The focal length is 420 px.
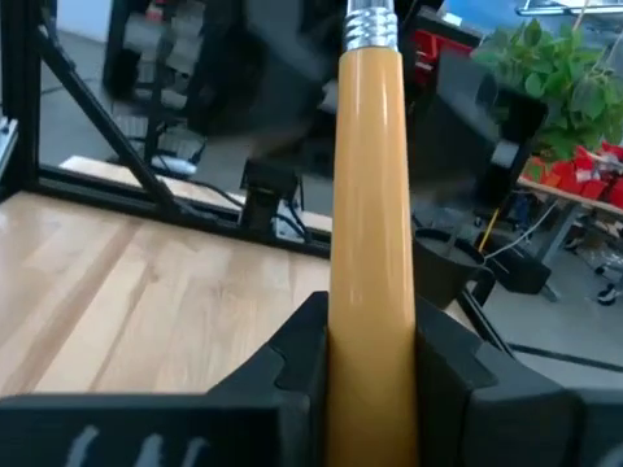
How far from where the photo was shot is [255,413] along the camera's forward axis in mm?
35

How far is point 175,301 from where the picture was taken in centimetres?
49.8

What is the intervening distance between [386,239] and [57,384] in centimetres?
37.9

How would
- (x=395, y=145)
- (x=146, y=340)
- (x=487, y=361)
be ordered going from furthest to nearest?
(x=146, y=340) → (x=395, y=145) → (x=487, y=361)

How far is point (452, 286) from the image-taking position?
639 millimetres

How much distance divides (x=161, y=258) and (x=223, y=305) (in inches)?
4.67

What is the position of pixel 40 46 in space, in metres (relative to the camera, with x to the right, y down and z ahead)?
(-0.349, -0.242, 0.541)

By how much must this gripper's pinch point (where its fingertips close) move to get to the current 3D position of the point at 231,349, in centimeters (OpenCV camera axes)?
(-9.7, 10.6, 34.6)

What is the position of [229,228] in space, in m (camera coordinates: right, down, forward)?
(-0.130, -0.007, 0.667)

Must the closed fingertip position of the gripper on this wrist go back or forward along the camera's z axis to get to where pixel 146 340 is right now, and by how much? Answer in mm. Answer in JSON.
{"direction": "forward", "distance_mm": 321}

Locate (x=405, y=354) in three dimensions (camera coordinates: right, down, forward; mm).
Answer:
(18, 23, 79)

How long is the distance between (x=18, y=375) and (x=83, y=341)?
0.200 ft

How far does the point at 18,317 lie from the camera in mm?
407

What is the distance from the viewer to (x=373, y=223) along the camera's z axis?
3.41 inches

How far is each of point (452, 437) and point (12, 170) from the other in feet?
2.293

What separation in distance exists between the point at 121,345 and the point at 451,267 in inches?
17.65

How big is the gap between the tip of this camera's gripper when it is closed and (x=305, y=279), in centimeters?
52.3

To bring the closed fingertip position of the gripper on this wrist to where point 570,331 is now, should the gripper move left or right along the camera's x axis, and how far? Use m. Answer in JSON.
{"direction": "right", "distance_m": 1.582}

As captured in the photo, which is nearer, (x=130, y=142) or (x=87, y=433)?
(x=87, y=433)

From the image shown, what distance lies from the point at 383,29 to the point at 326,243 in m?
0.620

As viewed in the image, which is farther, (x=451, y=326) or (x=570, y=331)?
(x=570, y=331)

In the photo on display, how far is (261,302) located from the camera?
1.785ft

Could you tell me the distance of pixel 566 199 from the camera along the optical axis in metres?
2.498

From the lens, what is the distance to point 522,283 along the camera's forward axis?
2.847 meters

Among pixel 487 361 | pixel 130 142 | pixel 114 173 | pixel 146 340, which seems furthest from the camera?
pixel 114 173

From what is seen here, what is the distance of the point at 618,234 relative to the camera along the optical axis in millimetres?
3589

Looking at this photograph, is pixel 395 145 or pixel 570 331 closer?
pixel 395 145
